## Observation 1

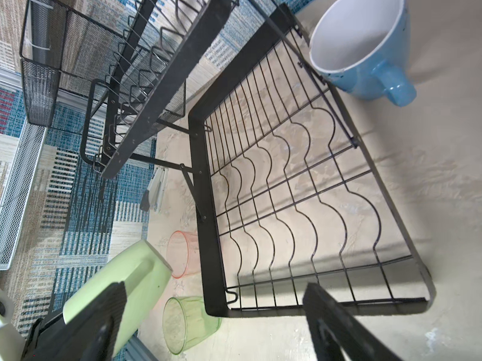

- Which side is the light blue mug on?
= right
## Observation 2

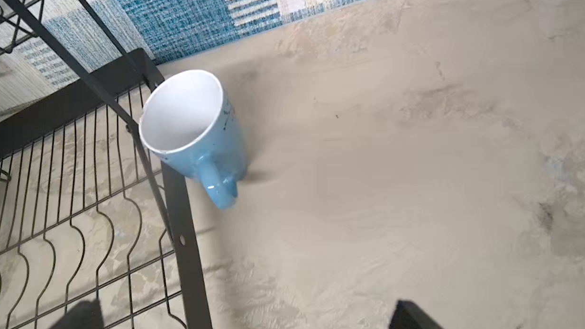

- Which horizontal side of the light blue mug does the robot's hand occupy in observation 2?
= right
